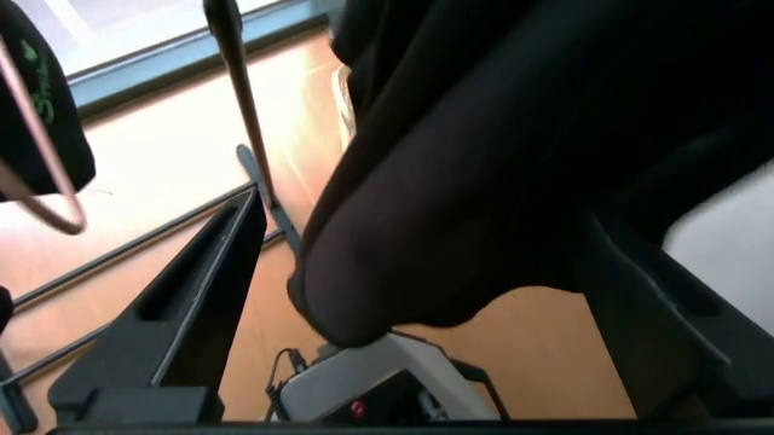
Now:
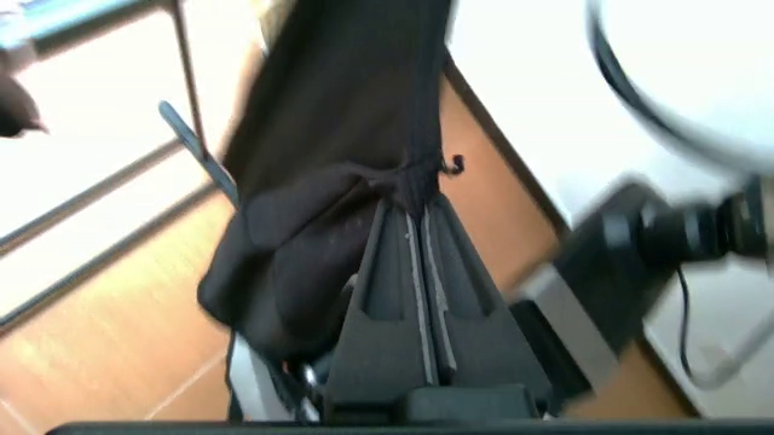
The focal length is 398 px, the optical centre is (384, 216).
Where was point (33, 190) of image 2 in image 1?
[115, 224]
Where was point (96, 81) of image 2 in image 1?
[187, 125]
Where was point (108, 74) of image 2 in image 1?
[198, 118]
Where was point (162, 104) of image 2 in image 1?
[239, 146]
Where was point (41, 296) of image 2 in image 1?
[102, 329]
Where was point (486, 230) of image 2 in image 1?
[575, 314]
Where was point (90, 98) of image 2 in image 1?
[179, 140]
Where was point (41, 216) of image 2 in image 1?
[117, 250]
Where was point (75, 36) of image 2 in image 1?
[177, 84]
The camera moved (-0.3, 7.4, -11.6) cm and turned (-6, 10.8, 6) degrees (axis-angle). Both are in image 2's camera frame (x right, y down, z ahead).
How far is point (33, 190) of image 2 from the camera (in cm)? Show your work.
Match in image 1: (115, 224)
Lens distortion: small
Corrected for the turn = (115, 224) rotated by (6, -10.8, -6) degrees = (-11, 217)
Shift in x = -11 − 33 = -44 px
Pixels from centre = -11 − 384 = -395 px
Depth = (focal length × move right − pixels from centre × move ahead) / shift = (398 × (-0.3) − (-395) × (-11.6)) / (-44) = (-119.4 − 4582) / (-44) = -4701.4 / (-44) = 106.8 cm
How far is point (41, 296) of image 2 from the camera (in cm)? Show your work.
Match in image 1: (102, 329)
Lens distortion: small
Corrected for the turn = (102, 329) rotated by (6, -10.8, -6) degrees = (-4, 337)
Shift in x = -4 − 41 = -45 px
Pixels from centre = -4 − 384 = -388 px
Depth = (focal length × move right − pixels from centre × move ahead) / shift = (398 × (-0.3) − (-388) × (-11.6)) / (-45) = (-119.4 − 4500.8) / (-45) = -4620.2 / (-45) = 102.7 cm
